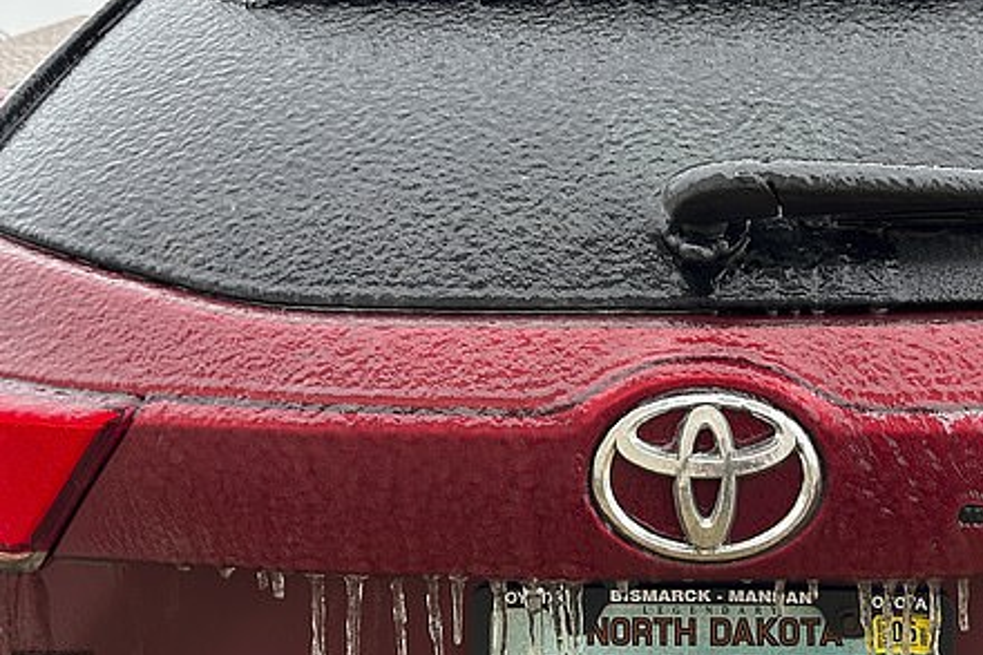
Along the camera's viewing axis, pixel column 177, row 298 is 1.5 meters out.
The toyota logo badge is at a depth of 1.4 meters.
The estimated depth of pixel column 32, row 452 from the camera is 1.4 meters.
The rear windshield wiper is at a depth of 1.5 meters.
